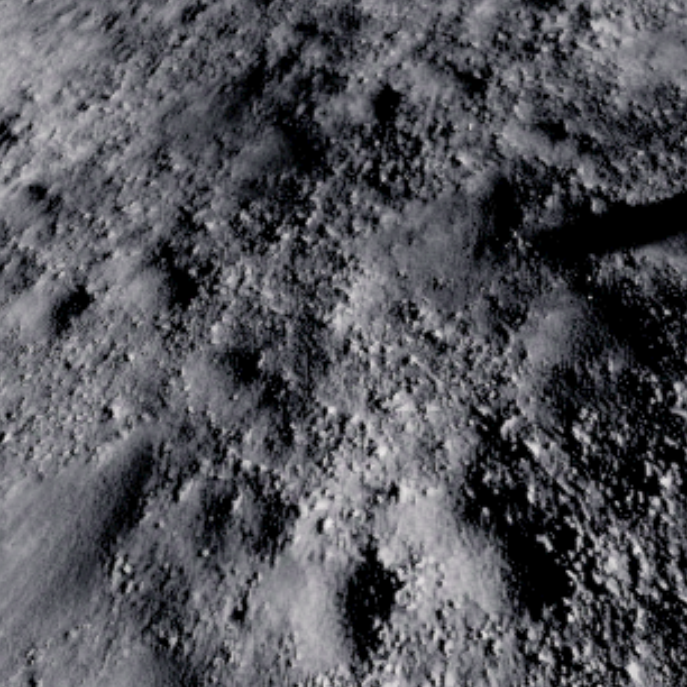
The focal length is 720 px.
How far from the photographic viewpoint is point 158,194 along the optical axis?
7.99 m

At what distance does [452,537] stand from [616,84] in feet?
18.8

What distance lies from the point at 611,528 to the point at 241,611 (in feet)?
7.63

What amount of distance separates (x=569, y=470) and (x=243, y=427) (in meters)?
2.37

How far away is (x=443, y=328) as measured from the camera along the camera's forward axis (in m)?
5.89

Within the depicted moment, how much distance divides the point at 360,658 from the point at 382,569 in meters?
0.54

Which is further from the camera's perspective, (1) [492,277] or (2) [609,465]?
(1) [492,277]

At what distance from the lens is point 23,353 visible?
658cm

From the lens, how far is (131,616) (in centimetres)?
460

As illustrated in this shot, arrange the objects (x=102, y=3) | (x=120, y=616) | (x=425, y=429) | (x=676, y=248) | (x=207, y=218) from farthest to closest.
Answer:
(x=102, y=3), (x=207, y=218), (x=676, y=248), (x=425, y=429), (x=120, y=616)

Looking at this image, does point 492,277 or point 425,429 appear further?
point 492,277

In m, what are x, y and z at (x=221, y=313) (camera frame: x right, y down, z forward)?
(-1.06, -0.29, 6.49)

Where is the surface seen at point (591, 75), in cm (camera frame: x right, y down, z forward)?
(288, -311, 793)

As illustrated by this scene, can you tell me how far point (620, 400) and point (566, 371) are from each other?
458 mm

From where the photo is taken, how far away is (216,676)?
4201 mm

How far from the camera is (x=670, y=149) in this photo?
682 cm

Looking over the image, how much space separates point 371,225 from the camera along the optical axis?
22.8 ft

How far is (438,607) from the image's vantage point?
425cm

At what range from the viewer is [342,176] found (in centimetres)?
751

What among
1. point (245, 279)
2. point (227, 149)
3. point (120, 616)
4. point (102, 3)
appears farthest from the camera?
point (102, 3)

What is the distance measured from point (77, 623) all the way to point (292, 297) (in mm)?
3022

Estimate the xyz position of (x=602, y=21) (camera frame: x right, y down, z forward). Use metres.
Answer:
(3.31, -4.10, 8.66)

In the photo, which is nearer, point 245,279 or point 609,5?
point 245,279
